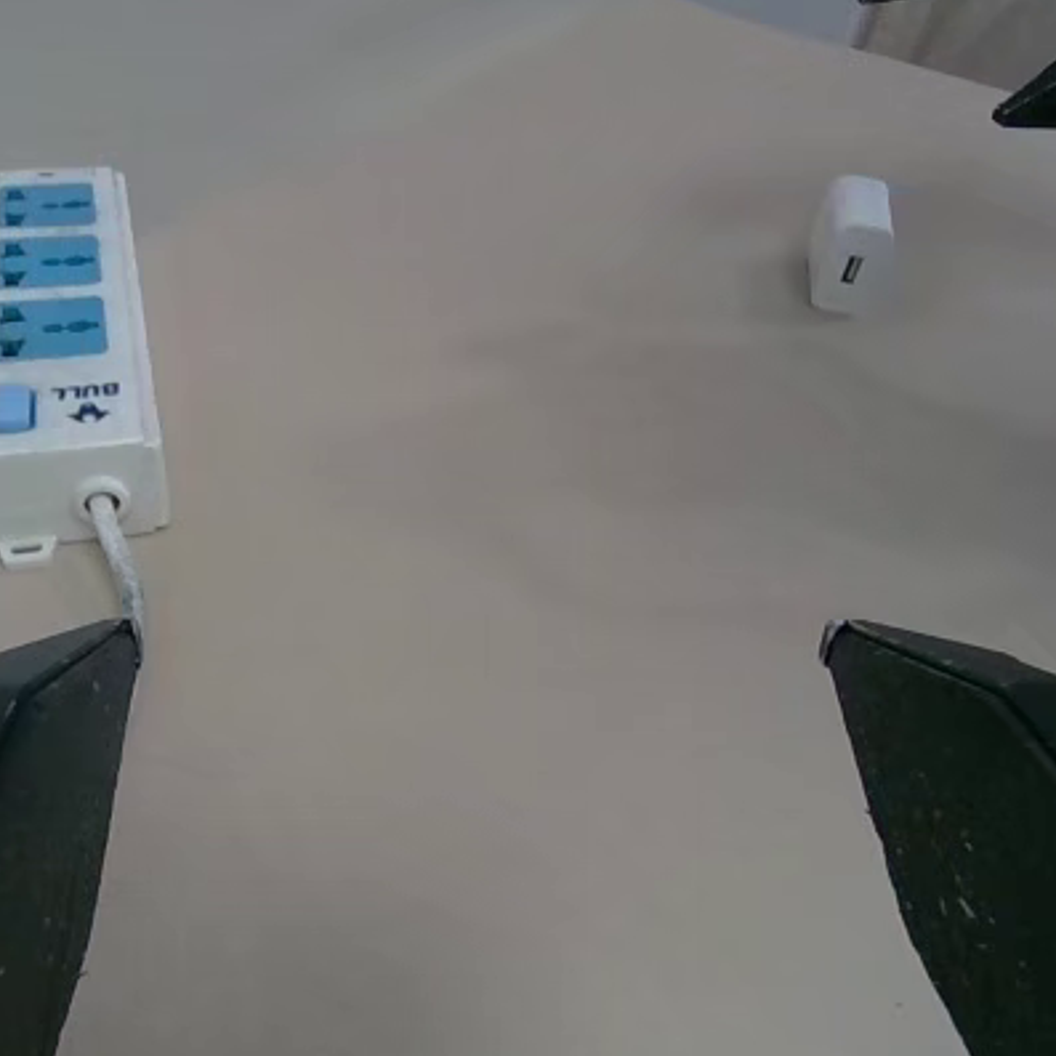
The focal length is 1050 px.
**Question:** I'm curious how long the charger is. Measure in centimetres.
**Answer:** close to 5.4 cm

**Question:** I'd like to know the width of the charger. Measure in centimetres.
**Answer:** Just about 3.1 cm.

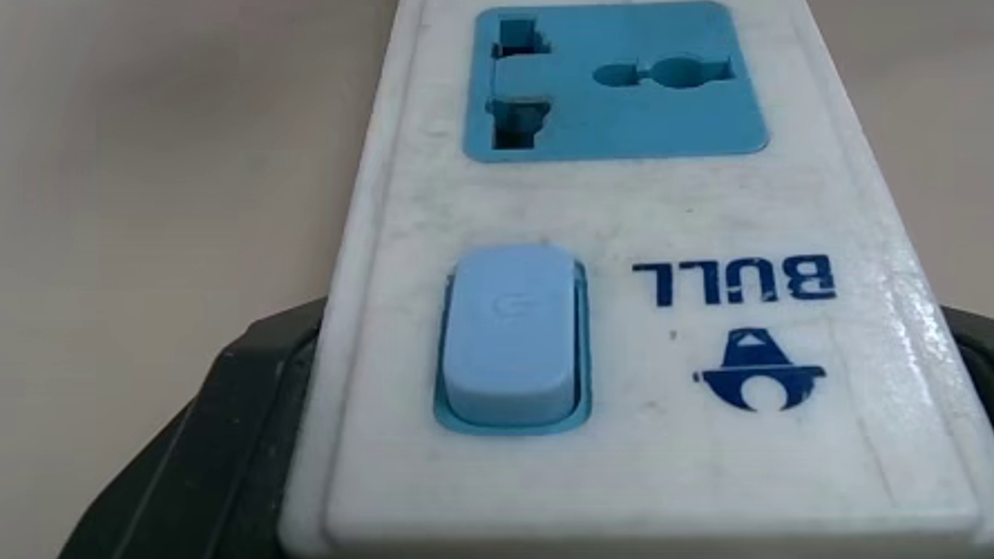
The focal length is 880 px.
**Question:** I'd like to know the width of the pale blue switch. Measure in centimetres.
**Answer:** Just about 1.1 cm.

